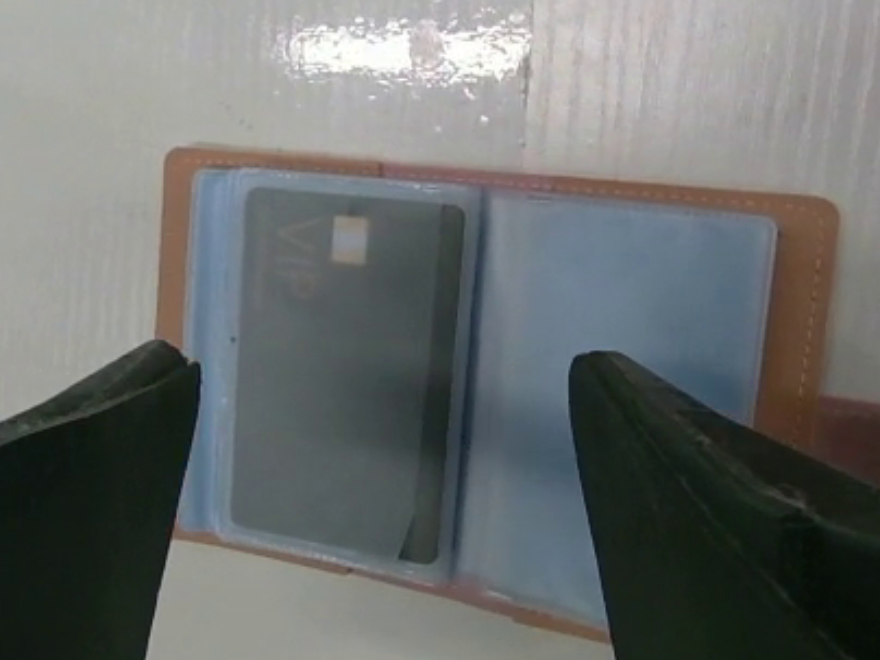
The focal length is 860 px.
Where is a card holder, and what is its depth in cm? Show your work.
Position in the image: (384, 319)
Opposite edges: (468, 600), (503, 177)
Size in the image = √((503 − 468)² + (600 − 177)²) = 424 px
True size ≈ 10.4 cm
Depth = focal length × true size / size in the image = 860 × 10.4 / 424 = 21.1 cm
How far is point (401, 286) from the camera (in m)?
0.199
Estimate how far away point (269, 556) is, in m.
0.228
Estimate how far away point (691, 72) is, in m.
0.184
